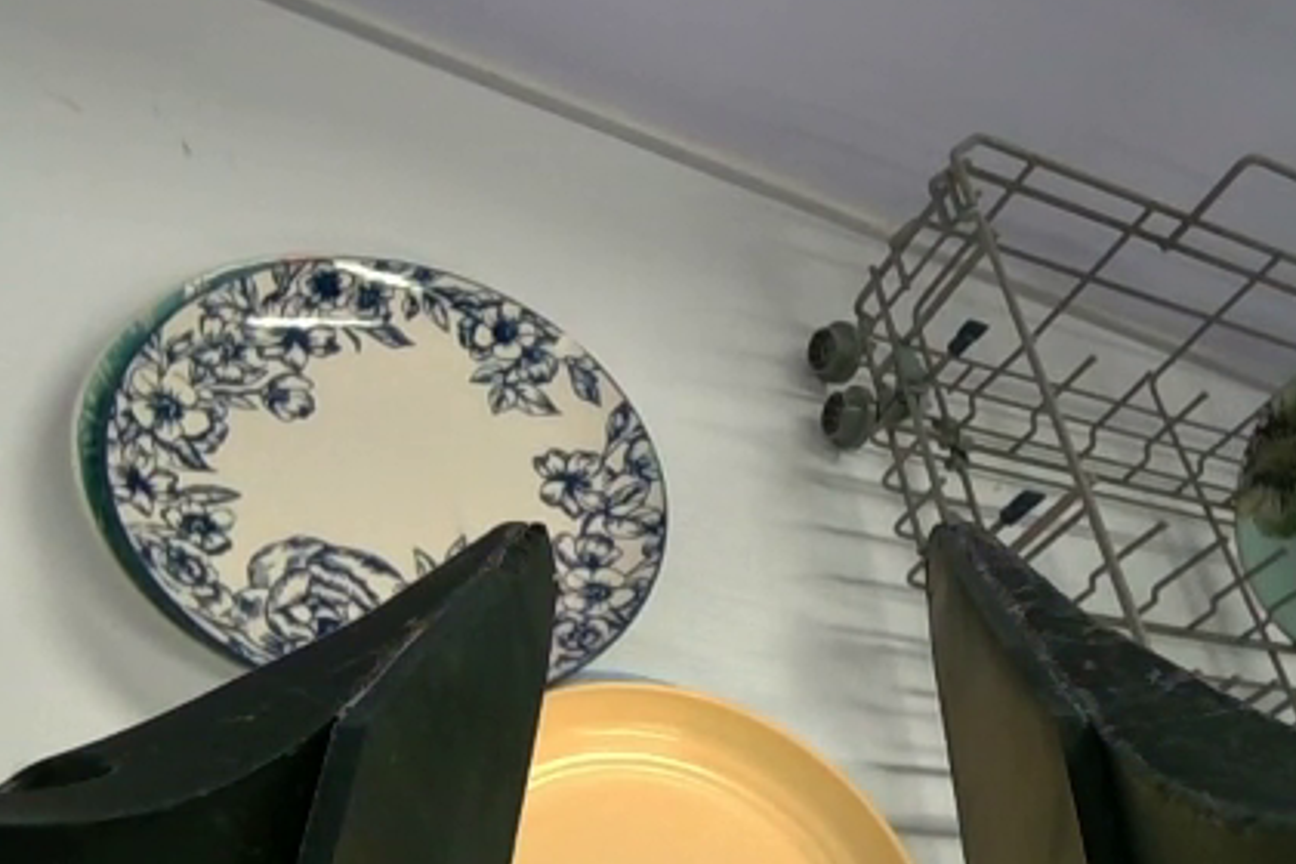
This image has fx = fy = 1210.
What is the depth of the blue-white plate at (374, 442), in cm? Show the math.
Physical size ~ 21.5 cm
Opposite edges: (77, 451), (662, 474)
Apparent size = sqrt((662 - 77)**2 + (474 - 451)**2) = 585 px
Depth = focal length * physical size / apparent size = 1210 * 21.5 / 585 = 44.5 cm
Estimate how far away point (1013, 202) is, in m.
0.840
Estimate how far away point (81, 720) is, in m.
0.379
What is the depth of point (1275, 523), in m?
0.720
